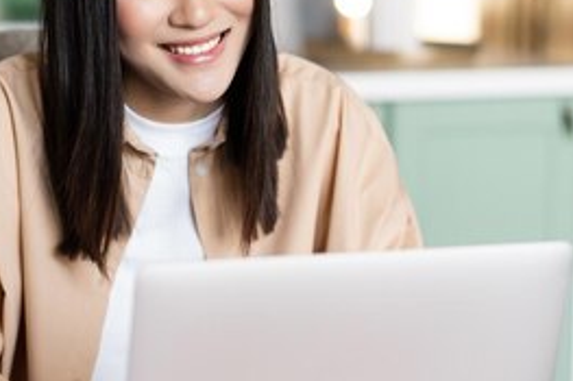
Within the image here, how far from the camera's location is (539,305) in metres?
1.34

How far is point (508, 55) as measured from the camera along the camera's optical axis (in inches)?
145

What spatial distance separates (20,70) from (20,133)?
8 cm

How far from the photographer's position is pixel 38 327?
1.86 metres

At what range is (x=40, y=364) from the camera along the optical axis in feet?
6.16

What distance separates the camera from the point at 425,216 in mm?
3354

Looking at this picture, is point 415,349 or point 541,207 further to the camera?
point 541,207

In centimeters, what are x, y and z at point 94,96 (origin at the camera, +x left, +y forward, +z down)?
(18, 182, -9)

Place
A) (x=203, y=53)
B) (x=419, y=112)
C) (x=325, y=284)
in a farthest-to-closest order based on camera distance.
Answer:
(x=419, y=112) → (x=203, y=53) → (x=325, y=284)

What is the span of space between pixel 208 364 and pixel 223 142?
0.67m

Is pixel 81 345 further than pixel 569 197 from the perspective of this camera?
No

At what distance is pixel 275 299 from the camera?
1.25m

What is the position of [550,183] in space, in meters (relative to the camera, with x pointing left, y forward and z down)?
(-0.46, 3.44, -0.01)

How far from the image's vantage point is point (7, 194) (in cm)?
185

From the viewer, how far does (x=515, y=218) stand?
11.2ft

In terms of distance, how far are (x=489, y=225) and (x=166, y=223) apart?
158cm

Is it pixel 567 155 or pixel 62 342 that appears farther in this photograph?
pixel 567 155

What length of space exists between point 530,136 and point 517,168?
0.06 metres

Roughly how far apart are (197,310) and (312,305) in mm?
79

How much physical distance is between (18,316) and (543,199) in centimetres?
172

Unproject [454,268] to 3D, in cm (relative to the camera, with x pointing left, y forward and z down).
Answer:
(-11, 130, 5)

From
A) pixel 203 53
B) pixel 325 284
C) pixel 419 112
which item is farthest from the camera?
pixel 419 112

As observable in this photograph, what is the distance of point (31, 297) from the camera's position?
1.85m
